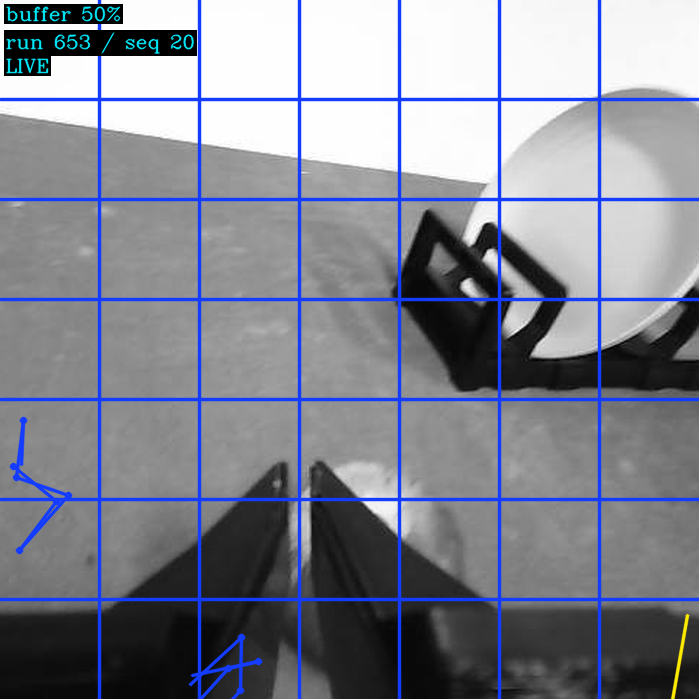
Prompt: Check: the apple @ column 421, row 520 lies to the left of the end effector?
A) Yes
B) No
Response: B

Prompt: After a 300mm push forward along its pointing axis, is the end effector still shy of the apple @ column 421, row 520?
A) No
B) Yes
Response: A

